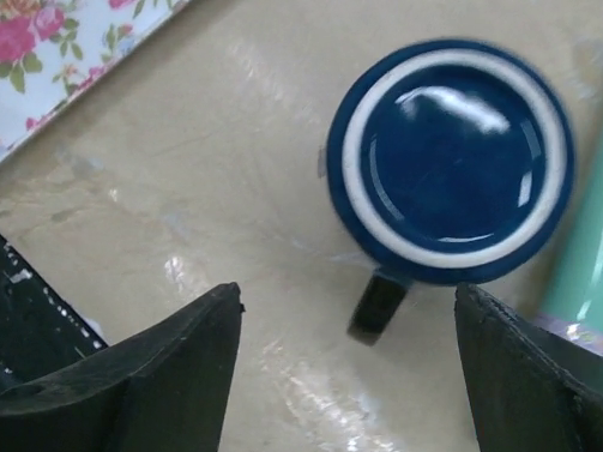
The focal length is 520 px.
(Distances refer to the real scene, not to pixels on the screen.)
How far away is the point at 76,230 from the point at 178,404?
20.4 centimetres

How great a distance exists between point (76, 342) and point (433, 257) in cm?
19.5

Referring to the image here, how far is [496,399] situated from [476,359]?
0.016m

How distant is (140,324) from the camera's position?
0.268 metres

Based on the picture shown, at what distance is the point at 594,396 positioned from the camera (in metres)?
0.066

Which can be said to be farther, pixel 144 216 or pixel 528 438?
pixel 144 216

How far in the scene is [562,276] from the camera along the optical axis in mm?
210

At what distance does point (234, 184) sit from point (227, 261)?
0.127 ft

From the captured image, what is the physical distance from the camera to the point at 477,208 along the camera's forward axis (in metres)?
0.163

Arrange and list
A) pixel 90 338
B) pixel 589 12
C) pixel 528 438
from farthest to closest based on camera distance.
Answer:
pixel 90 338 > pixel 589 12 > pixel 528 438

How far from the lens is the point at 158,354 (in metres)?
0.089

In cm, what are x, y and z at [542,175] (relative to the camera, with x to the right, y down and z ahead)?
(7.6, -1.6, 15.9)

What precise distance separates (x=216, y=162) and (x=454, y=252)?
0.143 metres

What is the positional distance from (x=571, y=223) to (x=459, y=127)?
0.106m

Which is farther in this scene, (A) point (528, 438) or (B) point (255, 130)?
(B) point (255, 130)

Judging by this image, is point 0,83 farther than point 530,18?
Yes

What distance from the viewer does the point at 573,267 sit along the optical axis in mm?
208

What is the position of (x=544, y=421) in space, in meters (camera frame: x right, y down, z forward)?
(0.038, 0.030, 0.077)

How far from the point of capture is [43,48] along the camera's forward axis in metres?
0.278

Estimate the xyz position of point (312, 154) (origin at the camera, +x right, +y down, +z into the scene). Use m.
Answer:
(0.006, -0.035, 0.257)

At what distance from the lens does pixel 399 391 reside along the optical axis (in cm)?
24.6

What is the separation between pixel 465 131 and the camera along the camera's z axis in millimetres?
165

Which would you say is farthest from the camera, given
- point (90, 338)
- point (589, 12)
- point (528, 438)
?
point (90, 338)
